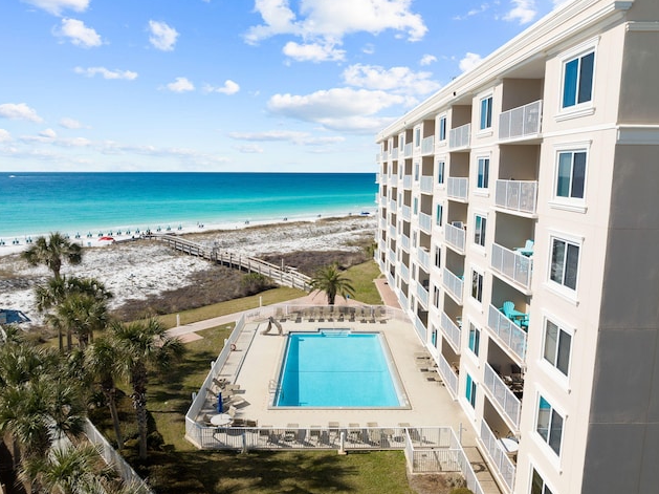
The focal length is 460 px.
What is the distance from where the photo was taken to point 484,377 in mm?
17489

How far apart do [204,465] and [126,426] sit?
4.73 meters

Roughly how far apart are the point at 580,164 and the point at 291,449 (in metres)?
16.0

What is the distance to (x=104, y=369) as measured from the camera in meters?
16.5

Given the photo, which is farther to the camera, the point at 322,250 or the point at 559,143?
the point at 322,250

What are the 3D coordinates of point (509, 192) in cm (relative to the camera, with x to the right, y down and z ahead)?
(612, -185, 1551)

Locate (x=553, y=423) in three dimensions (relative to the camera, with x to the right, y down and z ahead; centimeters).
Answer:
(620, 487, 1264)

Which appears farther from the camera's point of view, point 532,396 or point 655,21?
point 532,396

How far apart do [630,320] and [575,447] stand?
11.5 feet

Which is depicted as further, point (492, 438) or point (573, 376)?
point (492, 438)

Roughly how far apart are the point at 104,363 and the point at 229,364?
501 inches

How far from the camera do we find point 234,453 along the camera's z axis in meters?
19.8

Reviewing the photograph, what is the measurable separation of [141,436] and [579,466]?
599 inches

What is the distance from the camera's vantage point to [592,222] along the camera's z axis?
1065cm

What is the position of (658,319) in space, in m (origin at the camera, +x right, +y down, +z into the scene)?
(7.55, 1.66, 10.48)

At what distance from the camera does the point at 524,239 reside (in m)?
17.5

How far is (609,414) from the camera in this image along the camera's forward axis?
10.9 meters

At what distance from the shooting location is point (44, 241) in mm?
29007

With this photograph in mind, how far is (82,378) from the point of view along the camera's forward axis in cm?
1665

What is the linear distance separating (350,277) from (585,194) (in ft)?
130

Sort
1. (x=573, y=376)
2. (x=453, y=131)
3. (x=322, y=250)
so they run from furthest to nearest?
(x=322, y=250) → (x=453, y=131) → (x=573, y=376)

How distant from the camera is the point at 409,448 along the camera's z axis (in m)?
18.8

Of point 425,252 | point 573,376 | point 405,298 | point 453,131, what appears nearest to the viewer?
point 573,376
